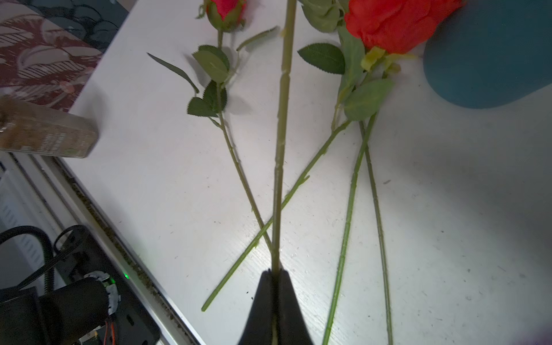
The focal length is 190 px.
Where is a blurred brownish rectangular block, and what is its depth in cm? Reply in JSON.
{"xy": [47, 131], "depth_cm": 24.7}
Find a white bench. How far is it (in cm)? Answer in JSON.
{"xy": [448, 239], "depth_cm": 19.4}
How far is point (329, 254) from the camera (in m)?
0.22
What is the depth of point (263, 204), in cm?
23.9
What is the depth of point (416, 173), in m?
0.20
